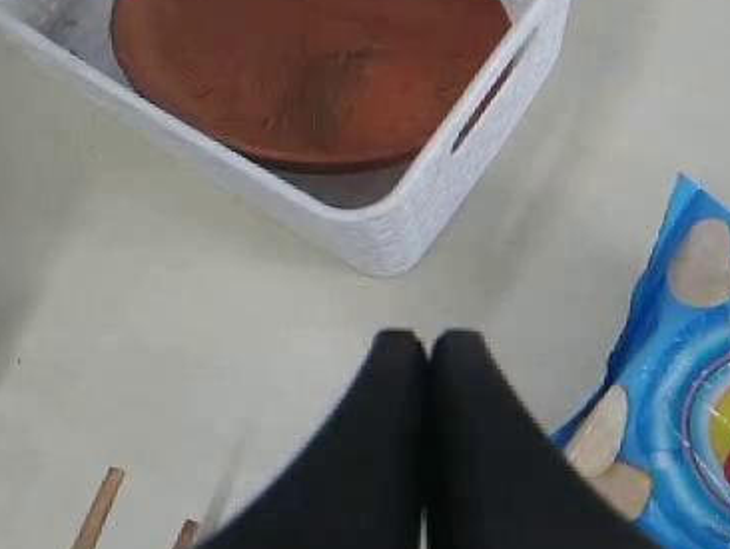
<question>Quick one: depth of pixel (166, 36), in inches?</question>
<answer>15</answer>
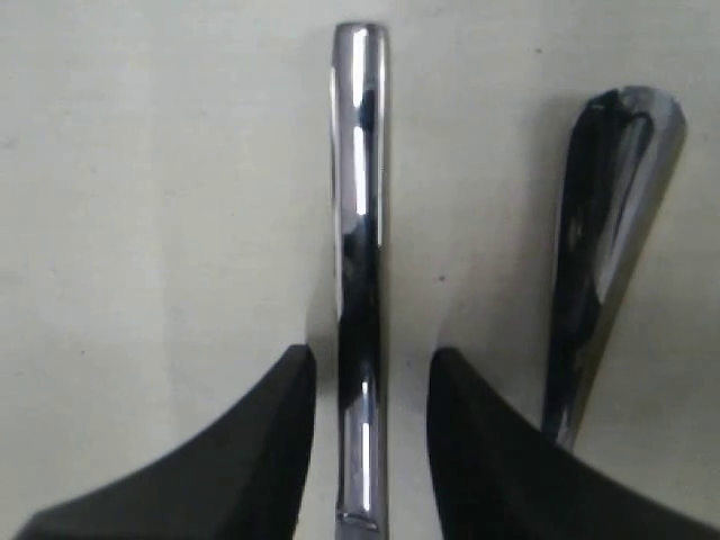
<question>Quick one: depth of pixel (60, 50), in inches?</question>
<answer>5</answer>
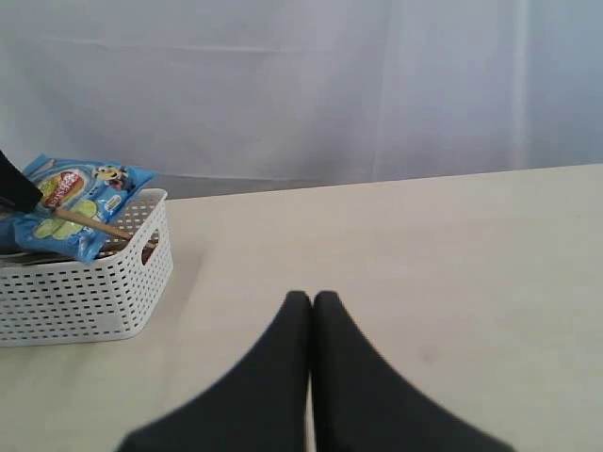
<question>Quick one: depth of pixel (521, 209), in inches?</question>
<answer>23</answer>
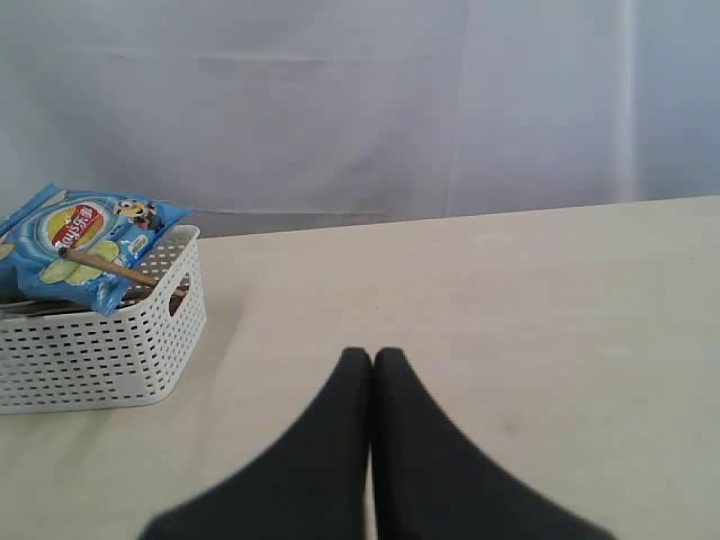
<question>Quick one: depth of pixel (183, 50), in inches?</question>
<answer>28</answer>
